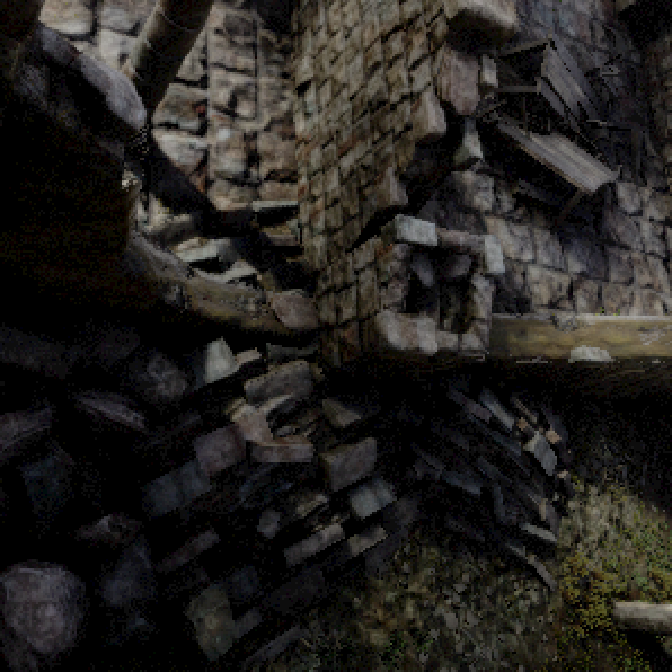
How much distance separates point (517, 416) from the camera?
36.4 feet

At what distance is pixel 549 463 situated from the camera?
443 inches

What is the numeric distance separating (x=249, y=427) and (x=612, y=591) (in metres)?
7.13

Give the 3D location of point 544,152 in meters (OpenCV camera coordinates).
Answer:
(3.76, -3.37, 13.38)

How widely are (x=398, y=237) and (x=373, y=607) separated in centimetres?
476

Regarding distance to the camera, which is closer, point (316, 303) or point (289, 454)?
point (289, 454)

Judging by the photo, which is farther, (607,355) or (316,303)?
(607,355)

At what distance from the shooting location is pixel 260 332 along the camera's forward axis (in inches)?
339

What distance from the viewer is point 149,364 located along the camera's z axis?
785 cm

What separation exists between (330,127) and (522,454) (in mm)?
5578

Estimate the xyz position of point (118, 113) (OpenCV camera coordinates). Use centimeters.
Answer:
(-147, -149, 473)

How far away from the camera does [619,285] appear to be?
14574 mm

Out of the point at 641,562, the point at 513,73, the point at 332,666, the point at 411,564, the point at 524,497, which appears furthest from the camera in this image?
the point at 513,73

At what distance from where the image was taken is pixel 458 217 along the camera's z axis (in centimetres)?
1265

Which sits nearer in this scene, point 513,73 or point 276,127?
point 276,127

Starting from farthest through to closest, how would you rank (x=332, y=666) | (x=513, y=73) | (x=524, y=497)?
(x=513, y=73)
(x=524, y=497)
(x=332, y=666)

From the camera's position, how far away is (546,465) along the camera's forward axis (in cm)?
1121

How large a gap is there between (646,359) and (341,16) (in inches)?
266

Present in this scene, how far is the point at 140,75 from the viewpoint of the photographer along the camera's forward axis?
27.1 ft

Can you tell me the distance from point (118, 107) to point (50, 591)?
4654 mm

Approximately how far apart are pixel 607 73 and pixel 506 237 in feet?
16.6

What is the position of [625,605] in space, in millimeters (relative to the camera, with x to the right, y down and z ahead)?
(4452, 4175, 11557)

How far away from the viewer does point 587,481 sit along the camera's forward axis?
12508 mm
